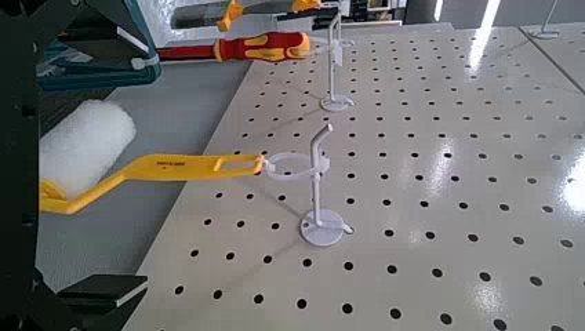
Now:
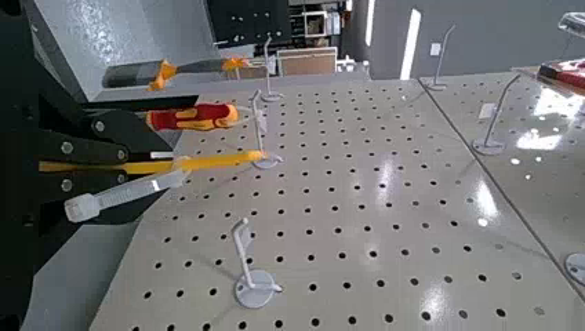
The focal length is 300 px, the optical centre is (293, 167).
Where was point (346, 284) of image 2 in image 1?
[430, 234]
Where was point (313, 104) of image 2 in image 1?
[389, 51]
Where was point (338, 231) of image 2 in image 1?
[419, 178]
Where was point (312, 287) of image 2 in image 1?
[388, 233]
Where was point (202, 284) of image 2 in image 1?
[263, 218]
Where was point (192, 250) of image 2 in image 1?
[254, 184]
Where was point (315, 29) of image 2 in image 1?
[378, 3]
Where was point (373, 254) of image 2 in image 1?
[463, 206]
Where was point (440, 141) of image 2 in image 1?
[551, 92]
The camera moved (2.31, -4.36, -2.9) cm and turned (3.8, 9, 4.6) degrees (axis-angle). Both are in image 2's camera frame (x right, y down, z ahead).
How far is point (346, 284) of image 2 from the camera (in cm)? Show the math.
Same point in image 1: (430, 234)
Lens distortion: small
Corrected for the turn = (430, 234) rotated by (-3.8, -9, -4.6) degrees = (383, 242)
Shift in y = 242 - 284 = -42 px
Pixels from centre = 242 - 167 = 75 px
Depth = (focal length · move down - pixels from centre · move ahead) / shift = (300 · (-4.36) - 75 · (-2.9)) / (-42) = (-1308 - (-217.5)) / (-42) = -1090.5 / (-42) = 26.0 cm
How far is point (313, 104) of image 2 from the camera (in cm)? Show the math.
Same point in image 1: (389, 51)
Lens distortion: small
Corrected for the turn = (389, 51) rotated by (-3.8, -9, -4.6) degrees = (329, 72)
Shift in y = 72 - 104 = -32 px
Pixels from centre = 72 - 167 = -95 px
Depth = (focal length · move down - pixels from centre · move ahead) / shift = (300 · (-4.36) - (-95) · (-2.9)) / (-32) = (-1308 - 275.5) / (-32) = -1583.5 / (-32) = 49.5 cm
